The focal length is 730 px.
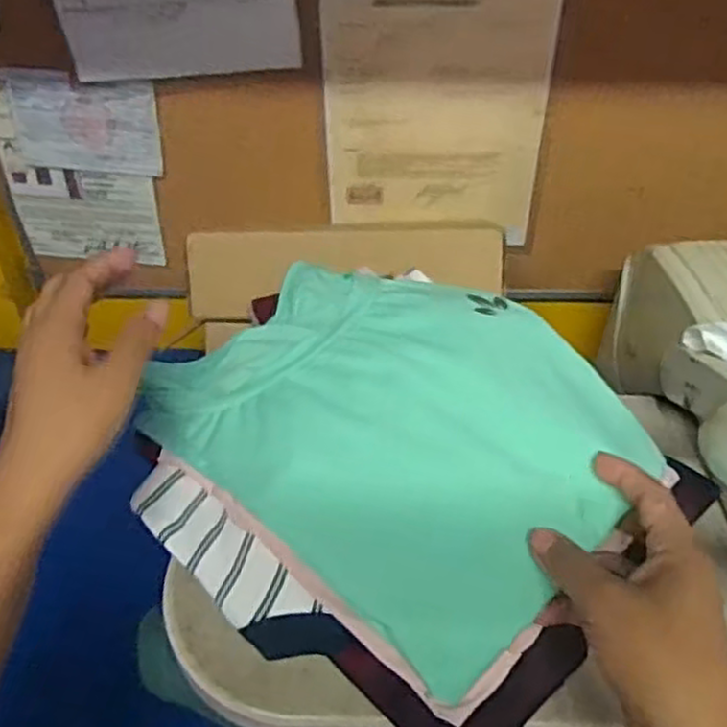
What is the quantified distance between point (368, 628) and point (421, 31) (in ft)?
1.687

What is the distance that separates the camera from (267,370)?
1.450 ft

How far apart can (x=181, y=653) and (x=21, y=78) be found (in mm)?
556

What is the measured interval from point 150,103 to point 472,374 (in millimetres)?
472

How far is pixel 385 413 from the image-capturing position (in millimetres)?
392

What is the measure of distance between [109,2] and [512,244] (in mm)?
452

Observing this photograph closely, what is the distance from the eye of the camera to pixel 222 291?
61.4 cm

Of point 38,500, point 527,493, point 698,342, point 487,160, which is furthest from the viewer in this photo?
point 487,160

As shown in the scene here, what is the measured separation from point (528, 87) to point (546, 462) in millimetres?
427

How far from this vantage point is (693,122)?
0.712 meters

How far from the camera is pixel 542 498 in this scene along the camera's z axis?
0.369m

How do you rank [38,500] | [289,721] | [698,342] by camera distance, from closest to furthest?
1. [38,500]
2. [289,721]
3. [698,342]

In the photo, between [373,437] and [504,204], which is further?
[504,204]

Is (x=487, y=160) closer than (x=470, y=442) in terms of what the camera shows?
No

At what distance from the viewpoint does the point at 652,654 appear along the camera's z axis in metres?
0.277

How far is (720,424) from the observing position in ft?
1.299

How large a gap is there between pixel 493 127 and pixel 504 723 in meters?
0.533

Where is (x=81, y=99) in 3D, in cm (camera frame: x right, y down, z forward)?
(-27.4, -25.6, 70.8)

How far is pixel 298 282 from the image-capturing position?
515mm

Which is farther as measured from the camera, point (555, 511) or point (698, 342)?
point (698, 342)

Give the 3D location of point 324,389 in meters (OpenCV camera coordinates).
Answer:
(-0.022, 0.015, 0.410)

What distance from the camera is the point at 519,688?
351 millimetres

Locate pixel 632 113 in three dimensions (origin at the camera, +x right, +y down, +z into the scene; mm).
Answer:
(262, -244, 711)
